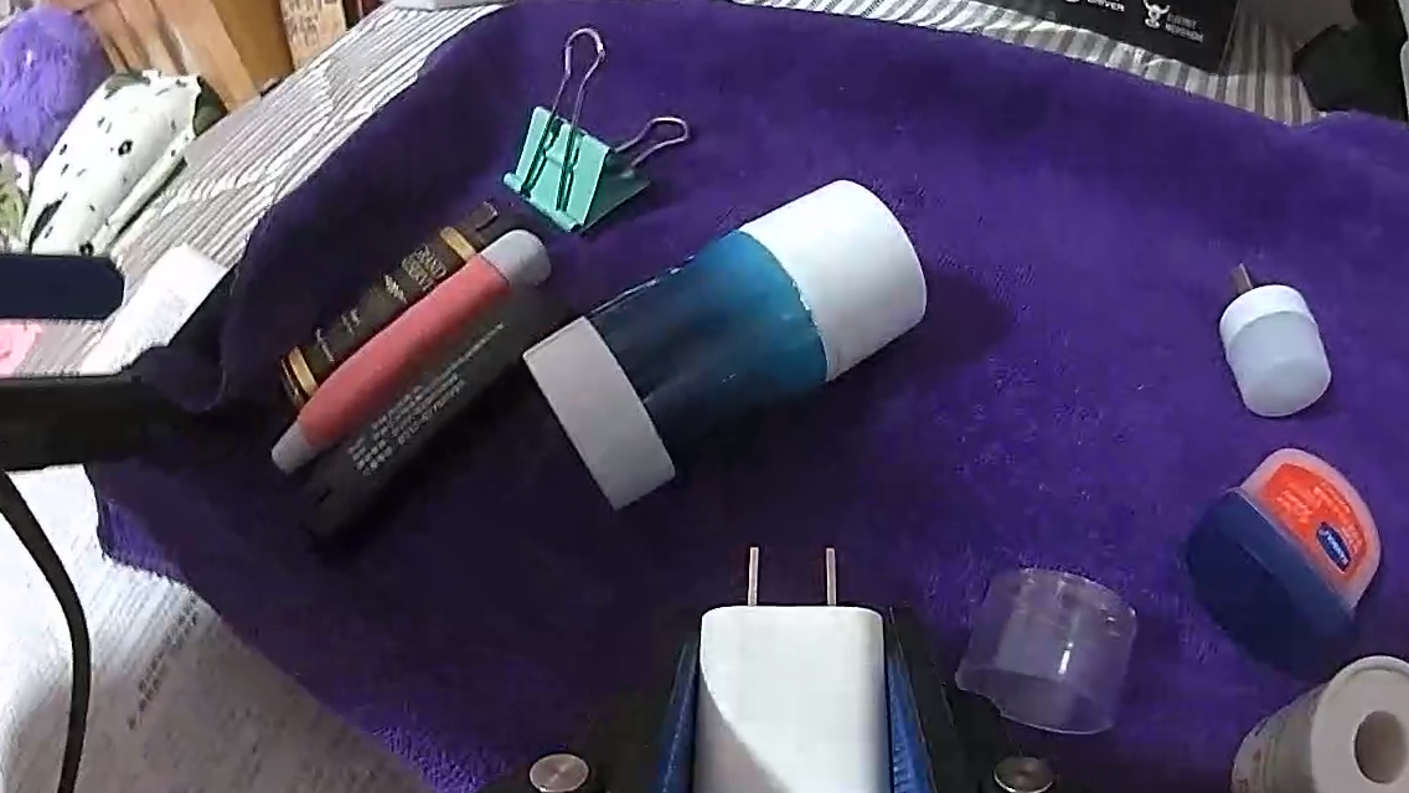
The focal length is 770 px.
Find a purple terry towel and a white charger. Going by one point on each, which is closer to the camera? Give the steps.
Purple terry towel: at (1062, 416), depth ≈ 15.6 cm
White charger: at (793, 679), depth ≈ 10.1 cm
Compare the depths: 10.1 < 15.6
Closer to the camera: white charger
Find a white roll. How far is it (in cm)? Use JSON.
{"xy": [1351, 763], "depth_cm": 8.4}
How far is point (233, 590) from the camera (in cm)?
12.3
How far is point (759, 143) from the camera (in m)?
0.214
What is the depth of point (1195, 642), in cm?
12.7
